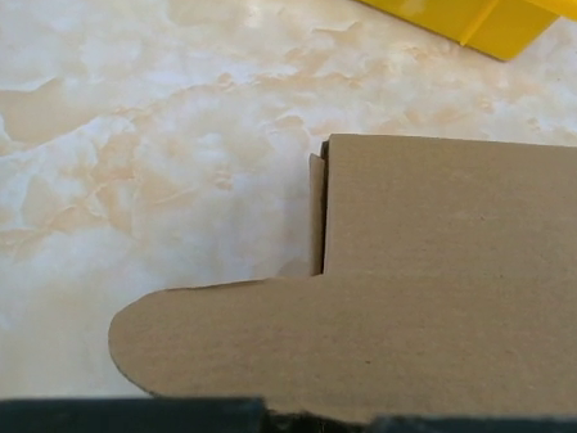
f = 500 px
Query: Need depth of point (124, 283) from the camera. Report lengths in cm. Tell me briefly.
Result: Along the camera's viewing axis, point (124, 283) is 19.4 cm out.
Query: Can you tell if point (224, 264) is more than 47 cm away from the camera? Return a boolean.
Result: False
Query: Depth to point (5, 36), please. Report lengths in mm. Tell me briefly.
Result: From where the picture was taken, point (5, 36) is about 223 mm away.
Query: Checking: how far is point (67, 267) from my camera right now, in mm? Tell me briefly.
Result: The range from the camera to point (67, 267) is 192 mm.
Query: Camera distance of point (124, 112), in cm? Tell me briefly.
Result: The depth of point (124, 112) is 22.1 cm.
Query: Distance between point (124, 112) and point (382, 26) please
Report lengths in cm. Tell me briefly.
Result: The estimated distance from point (382, 26) to point (124, 112) is 14.2 cm.
